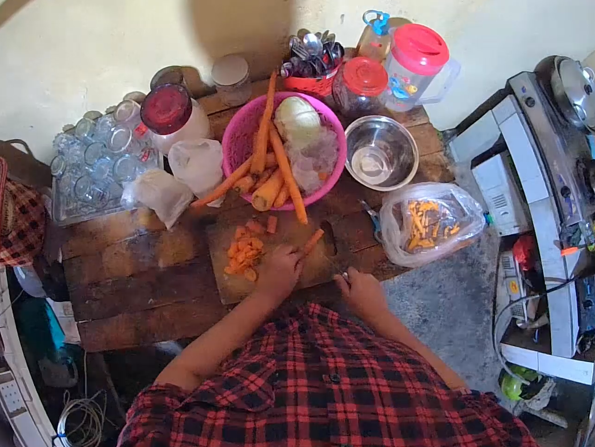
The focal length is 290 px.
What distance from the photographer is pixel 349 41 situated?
645 mm

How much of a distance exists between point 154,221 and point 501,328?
1.922 meters

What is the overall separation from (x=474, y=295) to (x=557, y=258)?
0.617 metres

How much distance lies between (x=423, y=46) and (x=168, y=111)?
533mm

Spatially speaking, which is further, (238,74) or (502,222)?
(502,222)

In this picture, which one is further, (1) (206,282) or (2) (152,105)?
(1) (206,282)

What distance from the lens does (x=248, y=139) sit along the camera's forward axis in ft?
2.136

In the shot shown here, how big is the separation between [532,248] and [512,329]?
0.568 m

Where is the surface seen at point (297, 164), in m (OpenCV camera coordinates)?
(0.000, -0.120, 0.572)

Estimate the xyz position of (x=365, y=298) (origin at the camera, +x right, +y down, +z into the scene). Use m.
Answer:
(0.127, 0.143, 0.519)

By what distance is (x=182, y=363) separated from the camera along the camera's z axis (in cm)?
36.2

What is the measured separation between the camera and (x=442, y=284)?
1.438m

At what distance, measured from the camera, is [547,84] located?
0.816m

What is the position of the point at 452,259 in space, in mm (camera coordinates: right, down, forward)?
(873, 219, 1454)

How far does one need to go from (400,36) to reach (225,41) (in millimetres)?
385

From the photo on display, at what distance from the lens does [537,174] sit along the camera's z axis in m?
0.944

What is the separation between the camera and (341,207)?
650mm

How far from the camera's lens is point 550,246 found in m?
0.935

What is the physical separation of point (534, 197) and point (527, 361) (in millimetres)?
1027

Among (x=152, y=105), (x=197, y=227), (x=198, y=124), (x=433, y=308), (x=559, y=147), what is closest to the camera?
(x=152, y=105)

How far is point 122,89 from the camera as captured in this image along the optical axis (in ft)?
1.937

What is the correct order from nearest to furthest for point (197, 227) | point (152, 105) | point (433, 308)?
point (152, 105) → point (197, 227) → point (433, 308)

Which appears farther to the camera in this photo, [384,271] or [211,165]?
[384,271]
